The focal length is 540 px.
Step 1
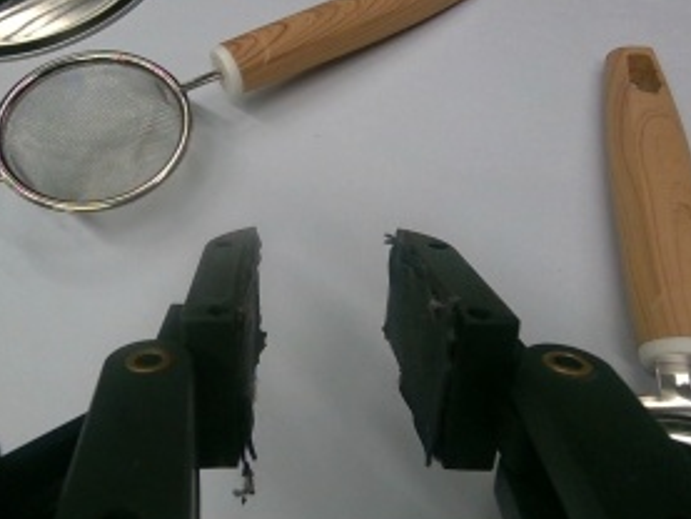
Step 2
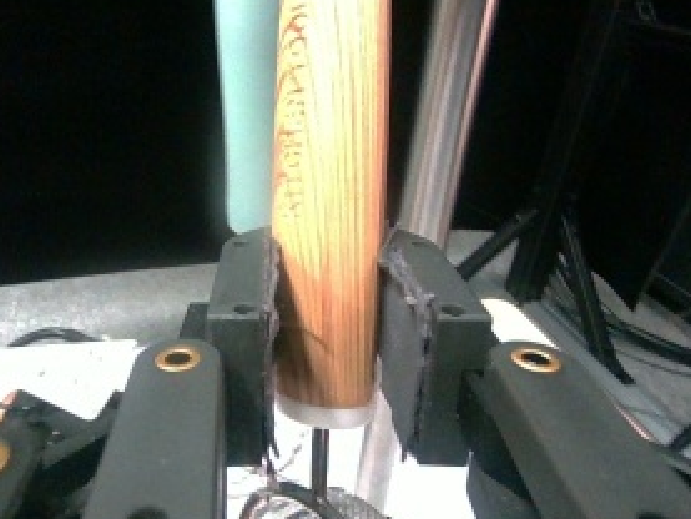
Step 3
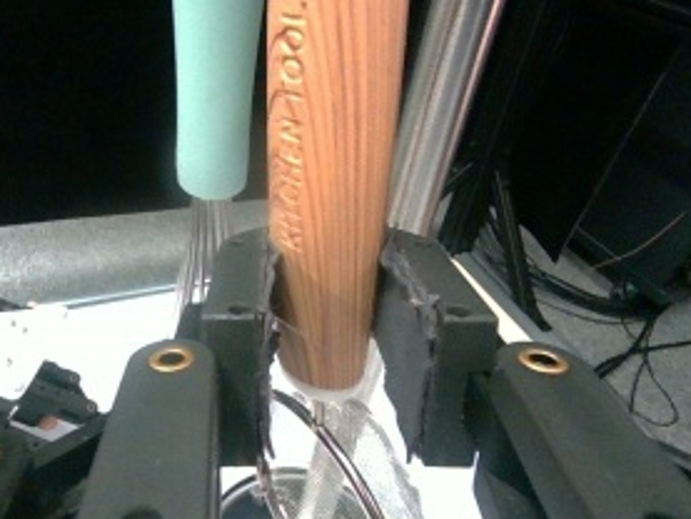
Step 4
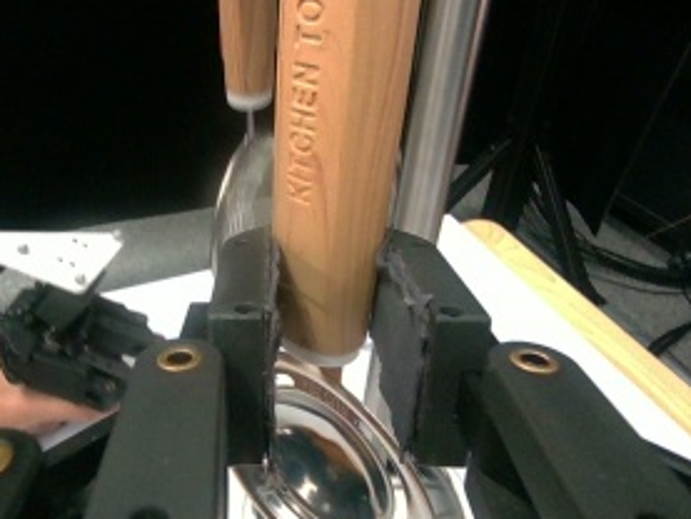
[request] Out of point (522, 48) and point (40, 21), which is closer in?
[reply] Point (40, 21) is nearer.
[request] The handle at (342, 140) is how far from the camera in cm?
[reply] It's about 8.5 cm away.
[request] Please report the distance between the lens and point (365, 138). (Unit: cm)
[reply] I'd say 8.6 cm.
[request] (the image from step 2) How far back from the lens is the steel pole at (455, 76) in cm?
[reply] The steel pole at (455, 76) sits about 15.9 cm away.
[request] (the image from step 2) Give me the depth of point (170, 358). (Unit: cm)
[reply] 7.1 cm.
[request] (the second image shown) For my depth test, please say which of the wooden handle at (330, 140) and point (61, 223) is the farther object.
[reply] Point (61, 223), it's more distant.
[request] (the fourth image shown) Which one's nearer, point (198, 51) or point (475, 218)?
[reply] That's point (198, 51).
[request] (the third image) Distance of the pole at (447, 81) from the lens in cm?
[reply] Close to 13.8 cm.
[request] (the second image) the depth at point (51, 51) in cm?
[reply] Looks like 97.2 cm.
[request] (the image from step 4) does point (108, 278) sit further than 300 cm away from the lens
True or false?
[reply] false
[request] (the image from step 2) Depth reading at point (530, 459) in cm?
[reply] Maybe 6.2 cm.
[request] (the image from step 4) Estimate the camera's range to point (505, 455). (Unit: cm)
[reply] Roughly 7.0 cm.
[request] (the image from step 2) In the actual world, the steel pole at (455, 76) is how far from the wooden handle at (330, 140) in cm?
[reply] That's roughly 7.8 cm.
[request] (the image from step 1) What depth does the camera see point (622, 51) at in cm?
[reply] 20.8 cm or so.
